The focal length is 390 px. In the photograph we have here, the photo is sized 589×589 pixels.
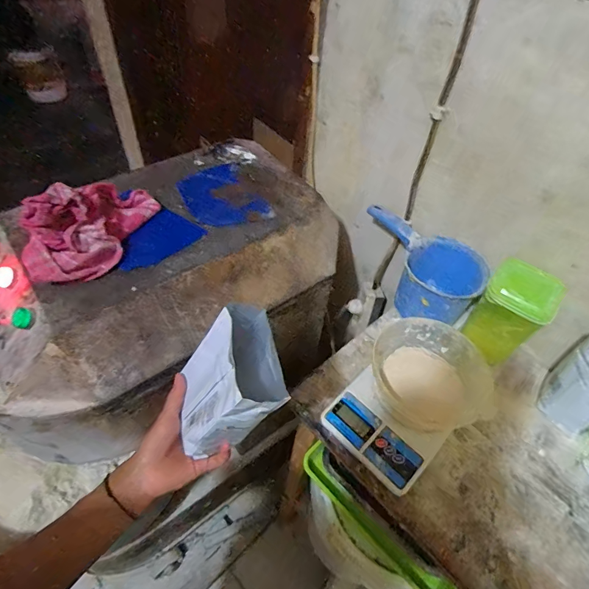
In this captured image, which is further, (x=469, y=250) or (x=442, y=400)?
(x=469, y=250)

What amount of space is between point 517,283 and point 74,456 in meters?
0.745

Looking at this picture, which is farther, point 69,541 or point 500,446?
point 500,446

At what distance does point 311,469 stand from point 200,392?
343 mm

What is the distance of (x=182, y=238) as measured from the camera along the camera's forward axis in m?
0.588

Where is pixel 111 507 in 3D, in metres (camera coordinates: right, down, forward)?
(-0.196, 0.229, 0.409)

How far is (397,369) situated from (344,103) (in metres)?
0.479

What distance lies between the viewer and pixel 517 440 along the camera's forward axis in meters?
0.591

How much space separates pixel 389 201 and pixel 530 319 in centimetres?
33.9

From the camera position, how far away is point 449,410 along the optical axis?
591 mm

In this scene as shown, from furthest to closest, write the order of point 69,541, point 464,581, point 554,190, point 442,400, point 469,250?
point 469,250, point 442,400, point 554,190, point 464,581, point 69,541

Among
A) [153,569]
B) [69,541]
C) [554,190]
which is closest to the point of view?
[69,541]

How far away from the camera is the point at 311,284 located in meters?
0.674

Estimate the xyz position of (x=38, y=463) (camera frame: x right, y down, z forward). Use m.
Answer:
(-0.557, 0.368, 0.833)

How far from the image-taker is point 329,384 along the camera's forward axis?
2.032ft

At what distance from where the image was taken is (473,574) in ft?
1.557

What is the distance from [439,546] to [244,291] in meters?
0.436

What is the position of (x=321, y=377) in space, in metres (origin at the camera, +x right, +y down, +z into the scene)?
(0.043, 0.136, 0.625)

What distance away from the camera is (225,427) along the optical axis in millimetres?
391

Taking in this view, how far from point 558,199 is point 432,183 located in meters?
0.192

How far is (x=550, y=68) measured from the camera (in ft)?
1.572

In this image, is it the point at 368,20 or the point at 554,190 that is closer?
the point at 554,190

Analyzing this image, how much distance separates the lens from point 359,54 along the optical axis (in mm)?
637
